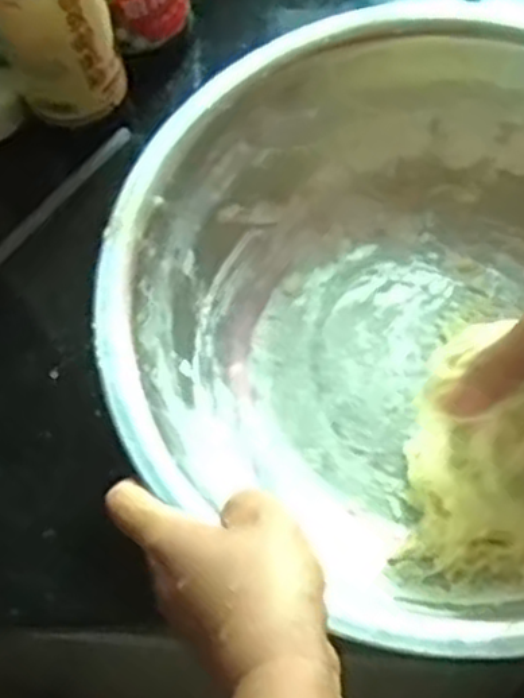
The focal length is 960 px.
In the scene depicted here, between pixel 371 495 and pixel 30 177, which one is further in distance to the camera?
pixel 30 177

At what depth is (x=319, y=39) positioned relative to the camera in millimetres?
522

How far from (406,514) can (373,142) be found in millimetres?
223

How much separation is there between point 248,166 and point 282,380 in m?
0.125

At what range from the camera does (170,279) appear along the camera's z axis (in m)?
0.518

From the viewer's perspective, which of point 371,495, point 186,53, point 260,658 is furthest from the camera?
point 186,53

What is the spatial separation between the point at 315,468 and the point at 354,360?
0.223 ft

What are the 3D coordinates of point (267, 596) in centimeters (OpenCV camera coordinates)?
(0.2, 9.3, 36.5)

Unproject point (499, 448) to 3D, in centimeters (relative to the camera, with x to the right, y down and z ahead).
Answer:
(11.0, 4.6, 44.2)

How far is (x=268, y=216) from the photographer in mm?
573

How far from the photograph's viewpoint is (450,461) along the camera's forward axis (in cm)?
45.3

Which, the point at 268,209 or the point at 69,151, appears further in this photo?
the point at 69,151

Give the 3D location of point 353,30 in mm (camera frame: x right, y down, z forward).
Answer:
(51, -176, 527)

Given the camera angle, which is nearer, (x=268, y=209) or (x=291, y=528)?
(x=291, y=528)

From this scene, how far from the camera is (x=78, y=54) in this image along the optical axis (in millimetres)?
558

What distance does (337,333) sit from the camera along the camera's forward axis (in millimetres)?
561

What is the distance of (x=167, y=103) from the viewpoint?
2.134 ft

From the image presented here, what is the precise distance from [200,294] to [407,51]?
18.1cm

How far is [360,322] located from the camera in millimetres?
564

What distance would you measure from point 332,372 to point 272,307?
0.173 ft

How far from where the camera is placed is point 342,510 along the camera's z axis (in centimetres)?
51.0

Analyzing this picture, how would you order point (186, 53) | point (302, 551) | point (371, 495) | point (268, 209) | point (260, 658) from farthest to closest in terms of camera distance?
point (186, 53) → point (268, 209) → point (371, 495) → point (302, 551) → point (260, 658)

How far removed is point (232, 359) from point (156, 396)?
9.5 centimetres
